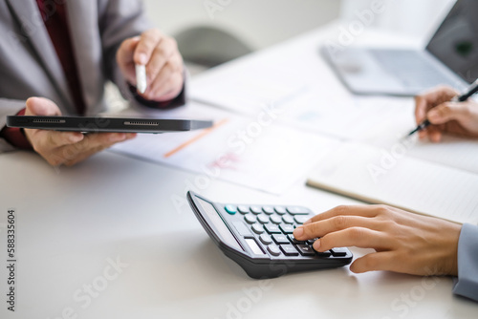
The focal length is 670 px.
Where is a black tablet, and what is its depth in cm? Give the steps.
Pixel: (106, 123)
Edges: (7, 121), (211, 125)
Size in the image = √((211 − 7)² + (125 − 121)²) = 204 px
True size ≈ 22.0 cm
Depth = focal length × true size ÷ size in the image = 670 × 22.0 ÷ 204 = 72.3 cm
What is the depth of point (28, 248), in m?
0.699
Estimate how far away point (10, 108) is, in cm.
85.1
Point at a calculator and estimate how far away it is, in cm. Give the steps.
Pixel: (264, 237)
Edges: (187, 199), (346, 264)
Size in the image = √((346 − 187)² + (264 − 199)²) = 172 px
True size ≈ 17.7 cm
Depth = focal length × true size ÷ size in the image = 670 × 17.7 ÷ 172 = 68.9 cm
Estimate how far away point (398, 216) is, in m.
0.714
